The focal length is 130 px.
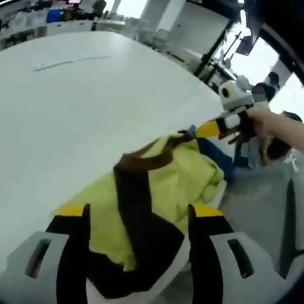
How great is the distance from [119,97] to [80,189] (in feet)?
0.721

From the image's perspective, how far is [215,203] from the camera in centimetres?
23.5

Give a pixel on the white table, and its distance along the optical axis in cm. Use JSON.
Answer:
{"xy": [44, 121], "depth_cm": 17.5}

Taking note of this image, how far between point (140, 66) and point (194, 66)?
190.7 cm

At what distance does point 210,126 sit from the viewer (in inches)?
9.28

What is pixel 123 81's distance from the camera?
0.329m

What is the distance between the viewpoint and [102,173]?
0.179 metres

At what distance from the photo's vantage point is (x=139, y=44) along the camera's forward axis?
27.16 inches

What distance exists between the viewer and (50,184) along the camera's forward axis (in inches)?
5.38

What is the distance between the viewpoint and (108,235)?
12.6 cm

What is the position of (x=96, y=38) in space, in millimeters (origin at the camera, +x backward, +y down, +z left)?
(-530, -678, 312)

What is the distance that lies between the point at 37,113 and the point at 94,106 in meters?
0.117

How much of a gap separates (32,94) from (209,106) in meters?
0.579

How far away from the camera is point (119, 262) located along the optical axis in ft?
0.363

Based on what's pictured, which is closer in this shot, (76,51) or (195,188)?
(195,188)

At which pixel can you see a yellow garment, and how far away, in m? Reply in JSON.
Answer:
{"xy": [168, 184], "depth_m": 0.183}

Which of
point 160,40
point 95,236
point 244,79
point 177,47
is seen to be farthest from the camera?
point 177,47

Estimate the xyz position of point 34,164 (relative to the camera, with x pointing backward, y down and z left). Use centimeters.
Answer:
(-13.6, 2.0, 16.4)
